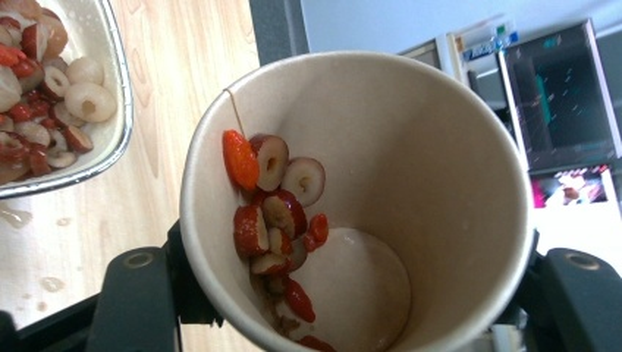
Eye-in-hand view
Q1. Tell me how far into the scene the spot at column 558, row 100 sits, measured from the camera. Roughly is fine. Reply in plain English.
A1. The depth is 142 centimetres.

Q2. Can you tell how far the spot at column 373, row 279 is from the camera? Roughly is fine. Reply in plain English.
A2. Approximately 14 centimetres.

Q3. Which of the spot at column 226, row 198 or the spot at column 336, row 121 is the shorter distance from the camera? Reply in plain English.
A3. It looks like the spot at column 226, row 198 is nearer.

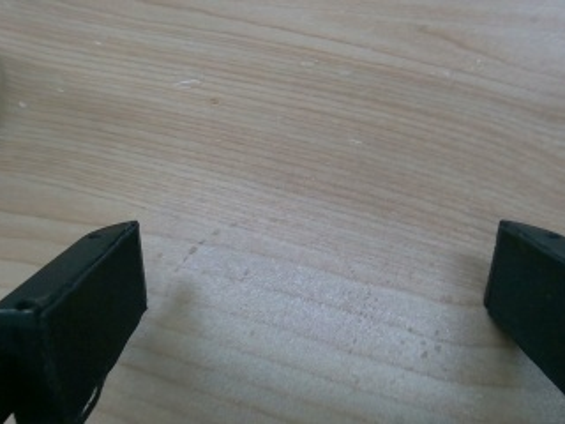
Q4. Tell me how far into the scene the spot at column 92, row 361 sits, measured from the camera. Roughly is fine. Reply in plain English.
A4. The depth is 7 centimetres.

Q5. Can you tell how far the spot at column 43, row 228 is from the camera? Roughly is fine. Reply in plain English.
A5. Approximately 12 centimetres.

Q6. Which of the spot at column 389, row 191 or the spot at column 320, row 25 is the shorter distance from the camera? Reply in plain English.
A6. It looks like the spot at column 389, row 191 is nearer.

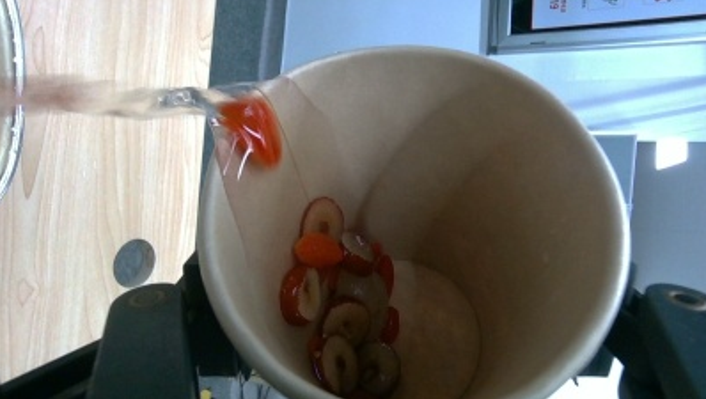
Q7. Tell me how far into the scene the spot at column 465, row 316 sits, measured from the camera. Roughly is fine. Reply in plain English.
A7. The depth is 14 centimetres.

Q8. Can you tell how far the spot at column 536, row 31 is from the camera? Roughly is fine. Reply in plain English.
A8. Approximately 129 centimetres.

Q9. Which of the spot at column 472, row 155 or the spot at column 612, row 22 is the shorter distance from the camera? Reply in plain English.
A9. It looks like the spot at column 472, row 155 is nearer.

